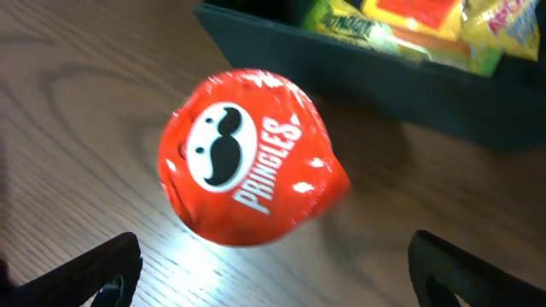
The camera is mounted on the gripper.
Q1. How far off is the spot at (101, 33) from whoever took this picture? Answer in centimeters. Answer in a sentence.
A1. The spot at (101, 33) sits 25.8 centimeters from the camera.

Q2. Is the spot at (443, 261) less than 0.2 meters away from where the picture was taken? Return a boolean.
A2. true

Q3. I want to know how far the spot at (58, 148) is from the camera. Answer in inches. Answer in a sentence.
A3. The spot at (58, 148) lies at roughly 9.7 inches from the camera.

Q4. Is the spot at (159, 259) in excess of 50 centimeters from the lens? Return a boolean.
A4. false

